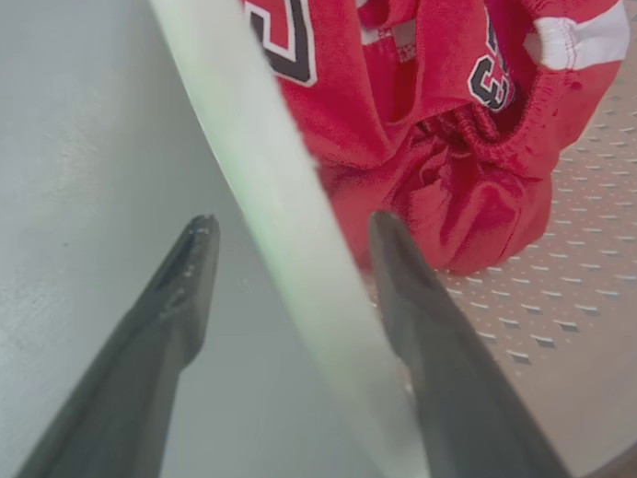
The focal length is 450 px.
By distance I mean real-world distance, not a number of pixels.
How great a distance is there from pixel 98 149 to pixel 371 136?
0.423ft

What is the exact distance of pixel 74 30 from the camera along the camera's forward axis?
197mm

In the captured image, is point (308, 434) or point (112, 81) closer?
point (112, 81)

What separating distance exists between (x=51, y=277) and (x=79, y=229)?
26 mm

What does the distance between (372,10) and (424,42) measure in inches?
0.98

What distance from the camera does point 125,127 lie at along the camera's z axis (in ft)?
0.690

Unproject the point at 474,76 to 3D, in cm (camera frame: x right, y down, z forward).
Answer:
(6.8, -7.0, 19.2)

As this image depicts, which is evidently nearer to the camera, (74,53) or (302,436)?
(74,53)

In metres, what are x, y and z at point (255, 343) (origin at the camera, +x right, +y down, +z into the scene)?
(-0.035, 0.057, 0.253)

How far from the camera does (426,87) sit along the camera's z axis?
185mm

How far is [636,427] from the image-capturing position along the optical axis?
14.4cm

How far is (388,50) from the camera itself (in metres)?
0.180

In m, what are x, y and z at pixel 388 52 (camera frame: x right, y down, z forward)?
(0.029, -0.077, 0.180)

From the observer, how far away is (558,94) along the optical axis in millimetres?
208

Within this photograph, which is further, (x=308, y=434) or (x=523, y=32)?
(x=308, y=434)

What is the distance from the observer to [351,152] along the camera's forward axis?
183 millimetres

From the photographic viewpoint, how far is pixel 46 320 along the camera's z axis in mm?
212

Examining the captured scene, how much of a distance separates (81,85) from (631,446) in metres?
0.252

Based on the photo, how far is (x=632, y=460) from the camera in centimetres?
13.5

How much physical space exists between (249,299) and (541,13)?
0.198 meters

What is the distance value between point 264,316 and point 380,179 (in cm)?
10.5
